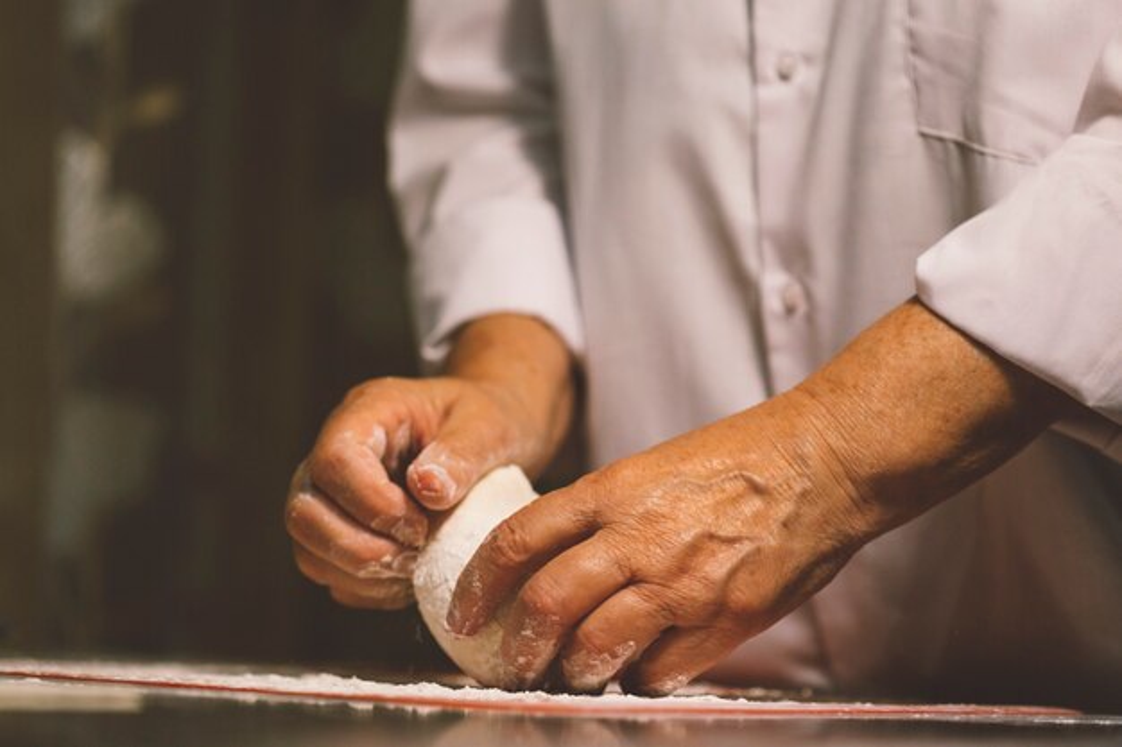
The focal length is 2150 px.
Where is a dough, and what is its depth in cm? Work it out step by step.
Position in the image: (454, 561)
Edge pixels: (452, 660), (491, 472)
Apparent size = √((491 − 452)² + (660 − 472)²) = 192 px
Real size ≈ 8.5 cm
Distance = focal length × real size / apparent size = 2150 × 8.5 / 192 = 95.2 cm
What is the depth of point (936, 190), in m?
0.97
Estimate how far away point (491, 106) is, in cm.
124.6
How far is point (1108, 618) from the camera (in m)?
0.93
